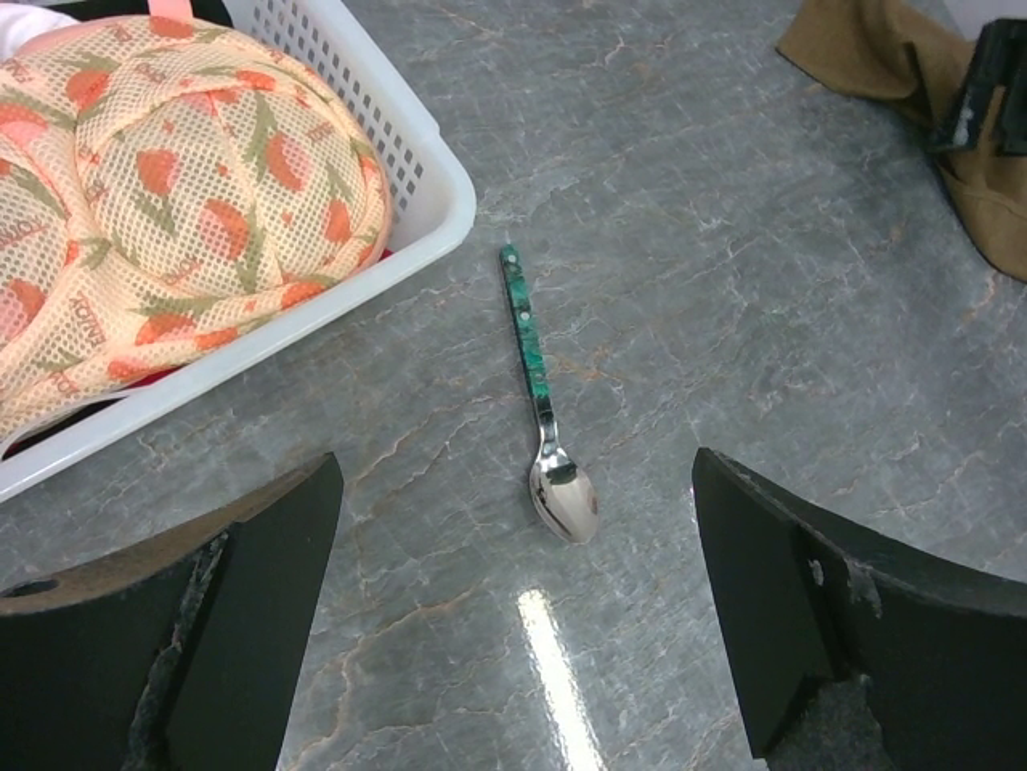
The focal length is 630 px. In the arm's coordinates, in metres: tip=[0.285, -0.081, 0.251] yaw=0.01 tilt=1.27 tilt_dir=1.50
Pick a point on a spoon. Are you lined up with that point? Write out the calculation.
Spoon: at (565, 498)
Going straight down, the gripper lands at: (411, 571)
Gap right in the picture ≈ 0.085 m
Gap up in the picture ≈ 0.042 m
Picture right, in the arm's axes = (cos(yaw), sin(yaw)) = (cos(0.01), sin(0.01)) = (1.000, 0.010)
Picture up, in the arm's axes = (-sin(yaw), cos(yaw)) = (-0.010, 1.000)
Move = gap right × picture right + gap up × picture up = 0.085 × (1.000, 0.010) + 0.042 × (-0.010, 1.000) = (0.085, 0.043) m
Target = tip + move = (0.285, -0.081) + (0.085, 0.043) = (0.370, -0.038) m
Length of the move = √(0.085² + 0.043²) = 0.095 m
Lined up (within 0.02 m)? 0.095 ≥ 0.02, so no
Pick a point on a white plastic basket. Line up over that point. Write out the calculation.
White plastic basket: at (315, 31)
Going straight down, the gripper lands at: (411, 571)
Gap right in the picture ≈ -0.084 m
Gap up in the picture ≈ 0.287 m
Picture right, in the arm's axes = (cos(yaw), sin(yaw)) = (cos(0.01), sin(0.01)) = (1.000, 0.010)
Picture up, in the arm's axes = (-sin(yaw), cos(yaw)) = (-0.010, 1.000)
Move = gap right × picture right + gap up × picture up = -0.084 × (1.000, 0.010) + 0.287 × (-0.010, 1.000) = (-0.087, 0.286) m
Target = tip + move = (0.285, -0.081) + (-0.087, 0.286) = (0.198, 0.205) m
Length of the move = √((-0.087)² + 0.286²) = 0.299 m
Lined up before the move (within 0.02 m)? 0.299 ≥ 0.02, so no
